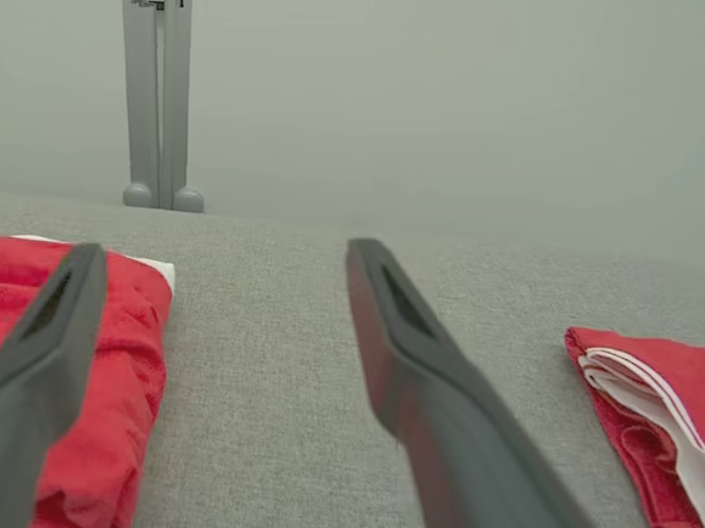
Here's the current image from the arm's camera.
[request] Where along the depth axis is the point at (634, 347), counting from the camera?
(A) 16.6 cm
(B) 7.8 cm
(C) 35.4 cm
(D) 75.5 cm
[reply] C
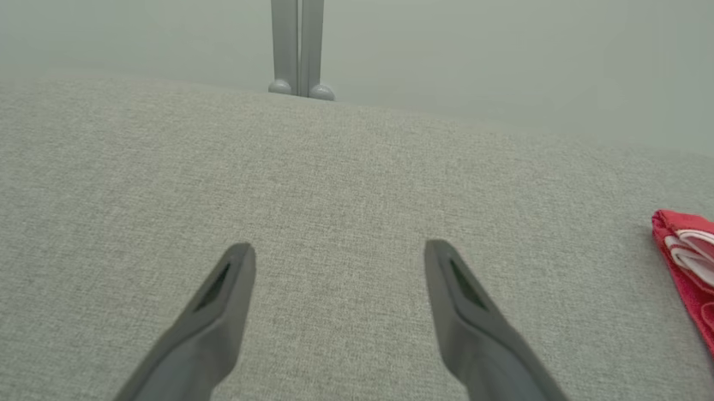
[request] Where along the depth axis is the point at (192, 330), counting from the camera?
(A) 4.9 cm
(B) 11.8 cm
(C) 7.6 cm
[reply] C
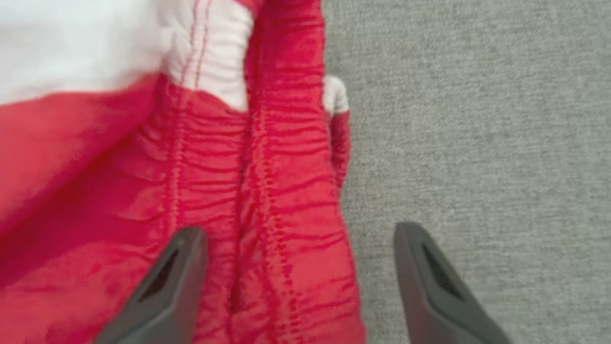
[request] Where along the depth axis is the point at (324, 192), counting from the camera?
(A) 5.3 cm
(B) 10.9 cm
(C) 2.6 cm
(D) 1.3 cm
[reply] B
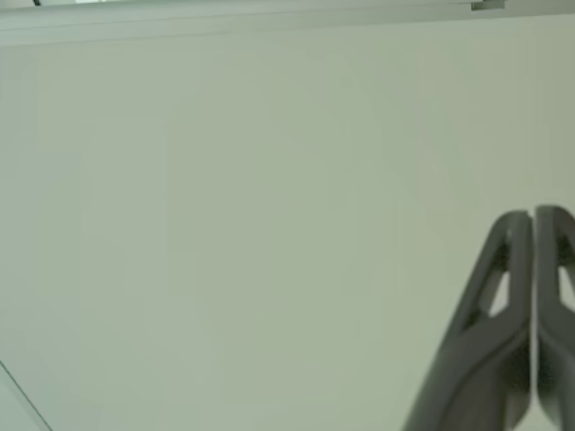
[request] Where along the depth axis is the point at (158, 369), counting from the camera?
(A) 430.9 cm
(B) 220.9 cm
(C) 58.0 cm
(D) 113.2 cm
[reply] D
